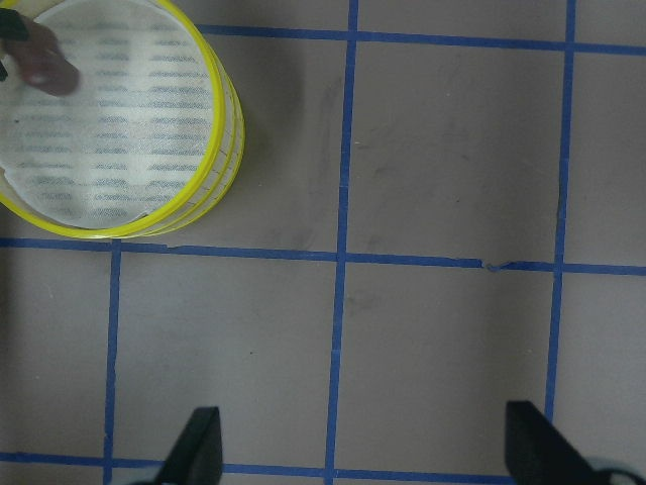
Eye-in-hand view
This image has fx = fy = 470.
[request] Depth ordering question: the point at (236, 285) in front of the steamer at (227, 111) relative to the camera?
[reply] No.
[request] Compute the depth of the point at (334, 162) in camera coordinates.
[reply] ~50.3 centimeters.
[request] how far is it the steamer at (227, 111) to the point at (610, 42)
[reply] ~41.6 centimeters.
